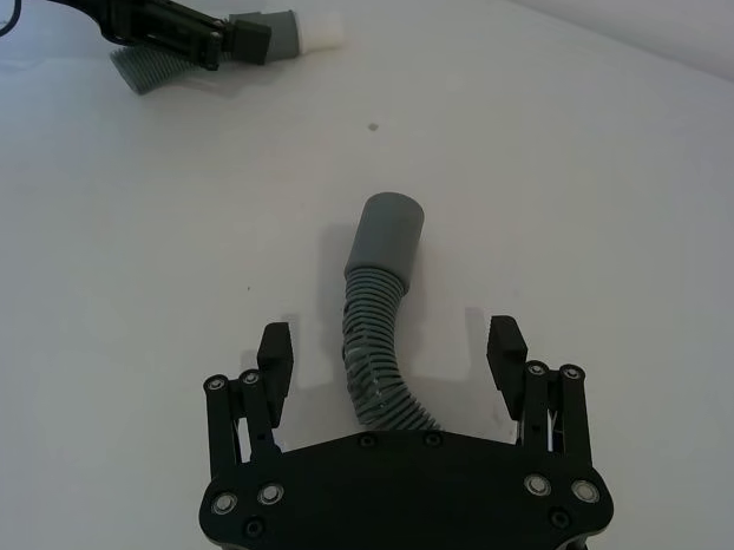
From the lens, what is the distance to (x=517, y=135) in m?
0.263

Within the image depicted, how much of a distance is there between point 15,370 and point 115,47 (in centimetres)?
20.5

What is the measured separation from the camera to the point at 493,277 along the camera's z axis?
22.3cm

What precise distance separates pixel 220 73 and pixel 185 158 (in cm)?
6.6

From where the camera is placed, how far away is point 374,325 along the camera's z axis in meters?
0.171

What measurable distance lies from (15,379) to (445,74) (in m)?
0.275

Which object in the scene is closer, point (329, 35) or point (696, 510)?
point (696, 510)

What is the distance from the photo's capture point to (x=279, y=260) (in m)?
0.227

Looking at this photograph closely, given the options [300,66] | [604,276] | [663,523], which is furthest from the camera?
[300,66]

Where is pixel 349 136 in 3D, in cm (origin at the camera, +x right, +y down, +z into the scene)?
(-1.0, -7.8, 26.2)

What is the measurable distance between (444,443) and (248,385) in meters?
0.068

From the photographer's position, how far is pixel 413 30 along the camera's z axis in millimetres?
304

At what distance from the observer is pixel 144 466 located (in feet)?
0.602

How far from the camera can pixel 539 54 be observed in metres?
0.294

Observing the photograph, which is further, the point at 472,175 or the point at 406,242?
the point at 472,175

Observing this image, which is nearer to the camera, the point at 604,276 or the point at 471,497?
the point at 471,497

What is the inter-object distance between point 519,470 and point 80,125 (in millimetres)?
284

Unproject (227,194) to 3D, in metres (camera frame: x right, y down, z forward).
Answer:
(-0.073, -0.042, 0.244)

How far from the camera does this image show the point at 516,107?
272 millimetres

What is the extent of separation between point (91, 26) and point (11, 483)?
272mm

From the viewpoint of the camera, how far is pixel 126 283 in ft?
0.722

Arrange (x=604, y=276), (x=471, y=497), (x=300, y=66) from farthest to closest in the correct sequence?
1. (x=300, y=66)
2. (x=604, y=276)
3. (x=471, y=497)

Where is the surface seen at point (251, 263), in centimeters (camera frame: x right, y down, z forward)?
(-5.6, -0.5, 22.6)
